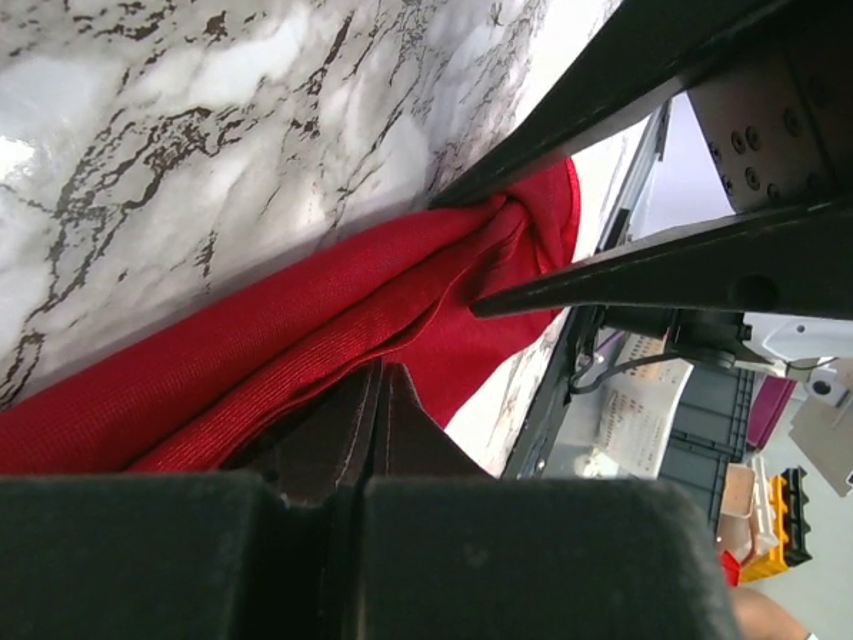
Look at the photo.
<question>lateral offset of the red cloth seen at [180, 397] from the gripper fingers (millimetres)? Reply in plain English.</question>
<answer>For the red cloth seen at [180, 397]: 29 mm to the left.</answer>
